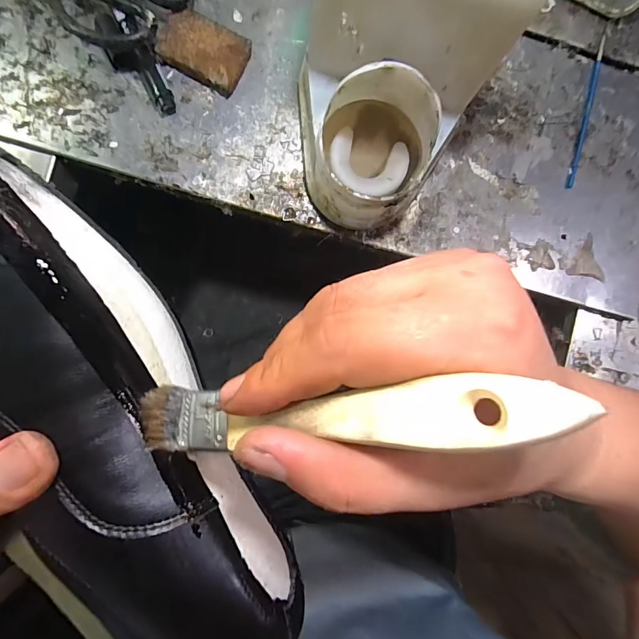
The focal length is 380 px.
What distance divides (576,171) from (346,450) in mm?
394

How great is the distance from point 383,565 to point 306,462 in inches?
10.68

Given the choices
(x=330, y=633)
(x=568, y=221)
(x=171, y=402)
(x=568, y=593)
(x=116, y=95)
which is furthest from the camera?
(x=568, y=593)

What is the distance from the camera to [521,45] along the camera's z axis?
0.365 metres

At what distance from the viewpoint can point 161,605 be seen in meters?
0.148

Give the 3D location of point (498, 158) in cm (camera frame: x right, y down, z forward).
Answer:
(17.0, -15.3, 35.7)

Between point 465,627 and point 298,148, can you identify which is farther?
point 298,148

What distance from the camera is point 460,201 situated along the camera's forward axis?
13.88 inches

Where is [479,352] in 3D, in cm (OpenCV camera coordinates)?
(4.1, 0.8, 9.6)

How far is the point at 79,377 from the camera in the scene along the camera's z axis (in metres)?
0.146

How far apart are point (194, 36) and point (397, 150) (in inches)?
7.78

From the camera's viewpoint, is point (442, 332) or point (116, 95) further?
point (116, 95)

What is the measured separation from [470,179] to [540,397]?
12.72 inches

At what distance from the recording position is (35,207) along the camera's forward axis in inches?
6.29

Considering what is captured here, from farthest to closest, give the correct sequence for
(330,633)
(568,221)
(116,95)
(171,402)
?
(568,221) → (116,95) → (330,633) → (171,402)

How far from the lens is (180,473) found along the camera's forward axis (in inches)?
6.12

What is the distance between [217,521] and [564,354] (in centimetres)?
36.6

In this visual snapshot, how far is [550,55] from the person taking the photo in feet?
1.208

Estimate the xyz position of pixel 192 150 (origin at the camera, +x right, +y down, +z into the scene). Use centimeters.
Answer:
(-11.1, -14.8, 33.0)

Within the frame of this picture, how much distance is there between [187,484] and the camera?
0.512ft

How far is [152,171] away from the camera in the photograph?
0.325 metres

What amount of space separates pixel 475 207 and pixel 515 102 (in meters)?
0.111

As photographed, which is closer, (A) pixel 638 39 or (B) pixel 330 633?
(B) pixel 330 633
